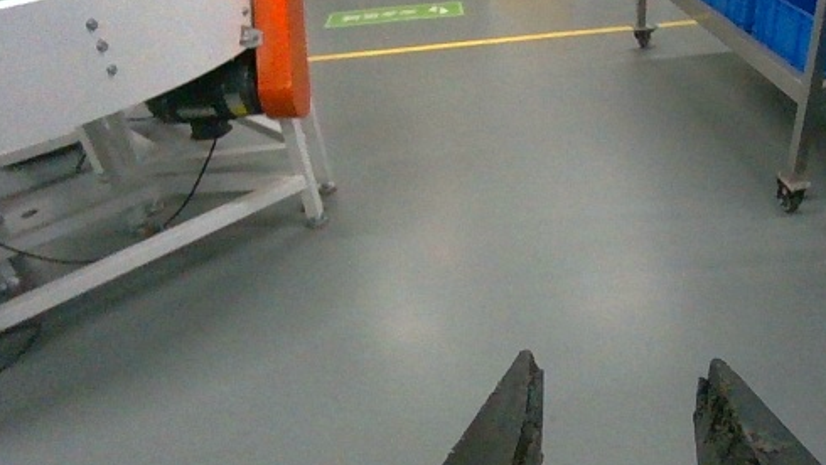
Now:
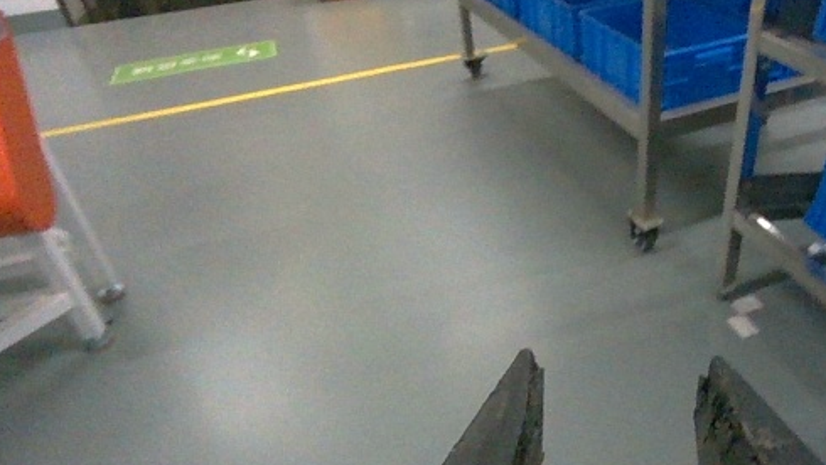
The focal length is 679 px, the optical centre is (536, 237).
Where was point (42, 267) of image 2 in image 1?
[289, 152]
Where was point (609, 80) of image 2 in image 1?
[777, 49]
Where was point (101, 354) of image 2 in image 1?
[318, 231]
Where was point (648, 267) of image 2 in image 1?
[789, 226]
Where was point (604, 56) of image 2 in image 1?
[775, 27]
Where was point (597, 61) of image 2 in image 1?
[767, 32]
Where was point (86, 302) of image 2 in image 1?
[314, 187]
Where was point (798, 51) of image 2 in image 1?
out of view
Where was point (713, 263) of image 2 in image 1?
out of view
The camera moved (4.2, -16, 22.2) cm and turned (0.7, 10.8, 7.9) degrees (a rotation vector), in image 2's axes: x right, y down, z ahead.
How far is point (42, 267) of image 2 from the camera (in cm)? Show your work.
Match in image 1: (289, 152)
Lens distortion: small
With the camera's turn undone = (289, 152) rotated by (-0.7, -10.8, -7.9) degrees = (122, 200)
Shift in x = 122 - 42 = 80 px
Pixels from centre = 122 - 536 = -414 px
Depth = (focal length × move right - pixels from centre × move ahead) / shift = (679 × 4.2 - (-414) × 22.2) / 80 = (2851.8 - (-9190.8)) / 80 = 12042.6 / 80 = 150.5 cm
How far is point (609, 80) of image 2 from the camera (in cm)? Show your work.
Match in image 1: (777, 49)
Lens distortion: small
With the camera's turn undone = (777, 49) rotated by (-0.7, -10.8, -7.9) degrees = (614, 45)
Shift in y = 45 - 80 = -35 px
Pixels from centre = 45 - 237 = -192 px
Depth = (focal length × move down - pixels from centre × move ahead) / shift = (679 × (-16) - (-192) × 22.2) / (-35) = (-10864 - (-4262.4)) / (-35) = -6601.6 / (-35) = 188.6 cm
